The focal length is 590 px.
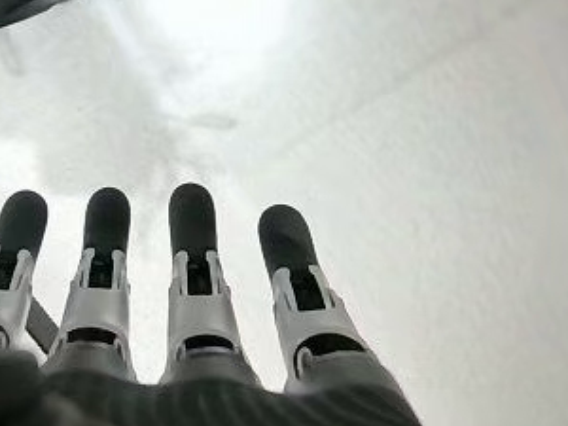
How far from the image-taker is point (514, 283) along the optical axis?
72.8 centimetres

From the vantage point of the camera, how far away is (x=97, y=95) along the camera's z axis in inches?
20.55

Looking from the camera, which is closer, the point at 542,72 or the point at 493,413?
the point at 542,72

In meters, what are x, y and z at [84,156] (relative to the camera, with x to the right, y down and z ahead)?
(-0.186, -0.049, 0.543)

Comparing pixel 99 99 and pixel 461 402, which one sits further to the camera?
pixel 461 402

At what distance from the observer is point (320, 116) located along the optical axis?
0.593m

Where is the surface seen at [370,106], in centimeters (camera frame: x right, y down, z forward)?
(8.1, -10.3, 60.2)

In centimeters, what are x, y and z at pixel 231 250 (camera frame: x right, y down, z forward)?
(-5.3, 3.8, 62.9)

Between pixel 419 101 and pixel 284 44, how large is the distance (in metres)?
0.143

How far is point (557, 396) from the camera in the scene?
801 millimetres

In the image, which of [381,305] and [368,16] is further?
[381,305]

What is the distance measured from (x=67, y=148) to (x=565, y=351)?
56.8cm

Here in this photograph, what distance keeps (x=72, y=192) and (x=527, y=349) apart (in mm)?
508

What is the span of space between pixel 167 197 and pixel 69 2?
214 millimetres

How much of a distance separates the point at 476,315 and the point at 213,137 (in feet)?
1.118

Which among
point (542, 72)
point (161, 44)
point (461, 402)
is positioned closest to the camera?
point (161, 44)

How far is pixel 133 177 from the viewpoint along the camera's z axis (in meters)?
0.567

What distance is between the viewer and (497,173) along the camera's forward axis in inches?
26.33

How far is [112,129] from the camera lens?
54.0cm

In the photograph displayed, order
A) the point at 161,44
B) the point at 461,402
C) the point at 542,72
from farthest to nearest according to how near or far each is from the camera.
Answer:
the point at 461,402, the point at 542,72, the point at 161,44

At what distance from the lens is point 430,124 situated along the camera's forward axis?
0.627 meters

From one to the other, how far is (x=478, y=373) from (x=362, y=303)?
154mm

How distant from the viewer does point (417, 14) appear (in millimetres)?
576
